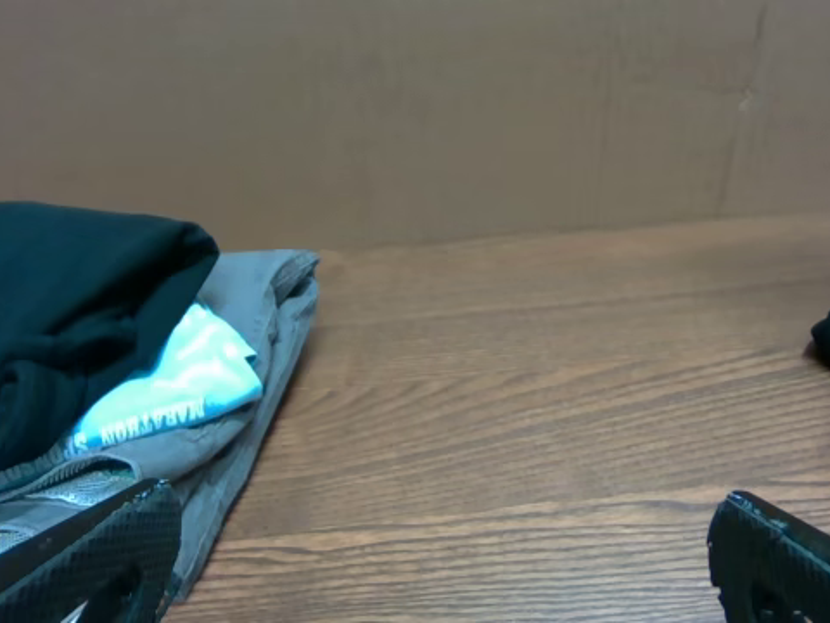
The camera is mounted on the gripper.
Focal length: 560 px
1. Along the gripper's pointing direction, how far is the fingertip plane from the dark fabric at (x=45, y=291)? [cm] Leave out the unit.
18.7
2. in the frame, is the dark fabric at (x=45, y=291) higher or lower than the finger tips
higher
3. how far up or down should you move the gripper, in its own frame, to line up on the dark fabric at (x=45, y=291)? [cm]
4.2 down
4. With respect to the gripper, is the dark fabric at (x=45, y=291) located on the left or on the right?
left
